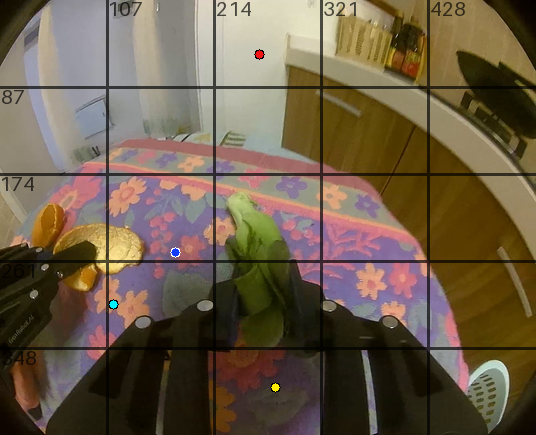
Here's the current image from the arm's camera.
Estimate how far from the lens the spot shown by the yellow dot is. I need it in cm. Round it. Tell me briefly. I'd say 9 cm.
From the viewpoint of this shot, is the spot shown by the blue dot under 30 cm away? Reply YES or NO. YES.
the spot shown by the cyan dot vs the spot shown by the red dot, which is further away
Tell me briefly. It's the spot shown by the red dot.
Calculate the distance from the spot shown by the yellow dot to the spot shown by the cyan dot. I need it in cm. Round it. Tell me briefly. My estimate is 12 cm.
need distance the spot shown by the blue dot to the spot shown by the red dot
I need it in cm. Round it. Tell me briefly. About 52 cm.
